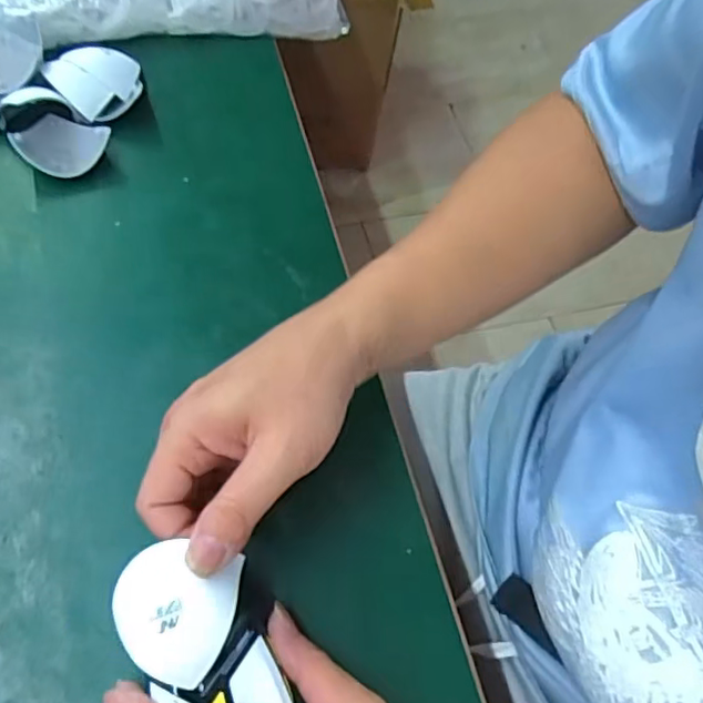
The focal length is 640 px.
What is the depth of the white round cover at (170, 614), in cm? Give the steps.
Edges: (188, 540), (149, 677)
True size ≈ 6.3 cm
Size in pixels = √((188 - 149)² + (677 - 540)²) = 142 px
Depth = focal length × true size / size in pixels = 640 × 6.3 / 142 = 28.4 cm
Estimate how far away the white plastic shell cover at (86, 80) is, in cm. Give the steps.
Edges: (40, 73), (141, 73)
True size ≈ 7.6 cm
Size in pixels = 141 - 40 = 101 px
Depth = focal length × true size / size in pixels = 640 × 7.6 / 101 = 48.2 cm
